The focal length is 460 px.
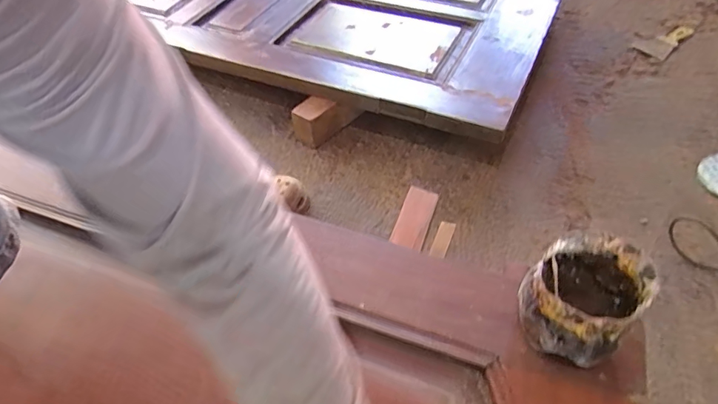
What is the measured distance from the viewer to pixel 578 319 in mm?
352

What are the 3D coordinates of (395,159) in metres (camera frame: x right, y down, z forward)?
(0.082, -0.095, 1.024)

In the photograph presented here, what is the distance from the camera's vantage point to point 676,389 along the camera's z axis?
692 mm

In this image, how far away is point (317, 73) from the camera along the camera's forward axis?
996mm

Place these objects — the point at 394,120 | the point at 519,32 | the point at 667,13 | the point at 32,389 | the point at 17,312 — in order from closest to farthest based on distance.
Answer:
the point at 32,389 → the point at 17,312 → the point at 394,120 → the point at 519,32 → the point at 667,13

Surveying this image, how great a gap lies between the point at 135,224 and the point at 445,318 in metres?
0.297

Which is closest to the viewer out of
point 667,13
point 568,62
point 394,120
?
point 394,120

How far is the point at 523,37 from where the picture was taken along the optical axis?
110.3 centimetres

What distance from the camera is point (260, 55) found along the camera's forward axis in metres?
1.054

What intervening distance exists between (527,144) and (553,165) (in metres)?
0.072

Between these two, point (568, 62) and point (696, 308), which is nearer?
point (696, 308)

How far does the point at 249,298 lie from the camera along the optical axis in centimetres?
25.3

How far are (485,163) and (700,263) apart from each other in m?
0.427

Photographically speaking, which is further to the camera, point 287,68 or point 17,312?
point 287,68

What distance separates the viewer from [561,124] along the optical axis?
1072 millimetres

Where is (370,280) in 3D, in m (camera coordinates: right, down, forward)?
(0.011, 0.078, 0.459)

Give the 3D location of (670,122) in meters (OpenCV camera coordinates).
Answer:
(0.745, -0.190, 1.098)

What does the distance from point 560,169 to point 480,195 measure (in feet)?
0.671

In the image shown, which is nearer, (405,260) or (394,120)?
(405,260)

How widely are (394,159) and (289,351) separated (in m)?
0.792

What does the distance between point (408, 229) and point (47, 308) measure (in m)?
0.416

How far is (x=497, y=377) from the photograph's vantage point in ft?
1.328

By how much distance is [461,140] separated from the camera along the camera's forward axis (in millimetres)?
941
